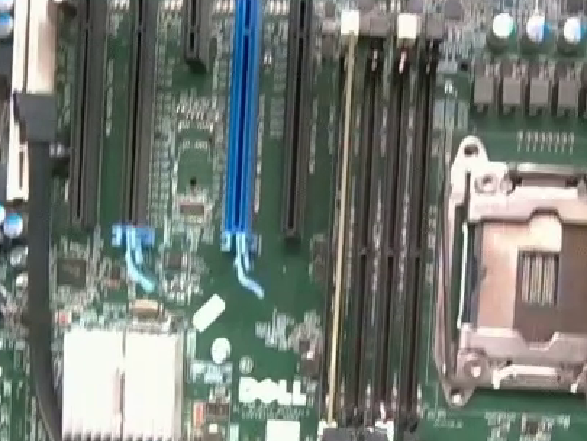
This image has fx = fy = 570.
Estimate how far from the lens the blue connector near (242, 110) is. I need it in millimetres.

222 millimetres

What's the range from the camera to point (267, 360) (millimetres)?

221 millimetres

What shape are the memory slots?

Long and narrow

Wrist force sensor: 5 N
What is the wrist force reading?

The wrist force sensor reads 5 N.

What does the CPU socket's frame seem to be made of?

Metal

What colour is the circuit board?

Green

